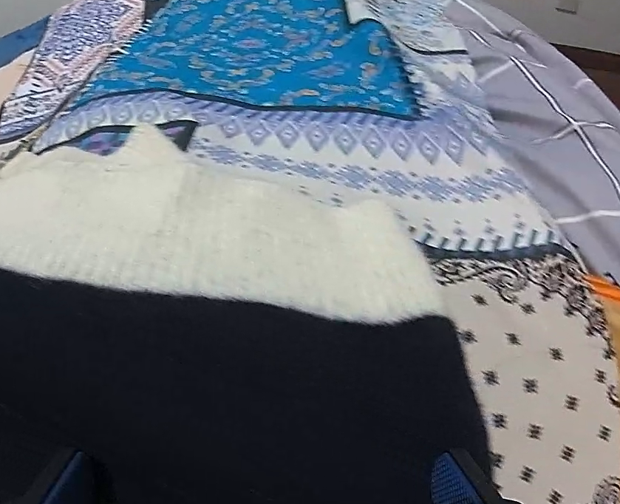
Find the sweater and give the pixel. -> <141, 378>
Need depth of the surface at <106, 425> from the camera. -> Roughly 103 mm.
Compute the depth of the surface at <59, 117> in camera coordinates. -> Roughly 289 mm.
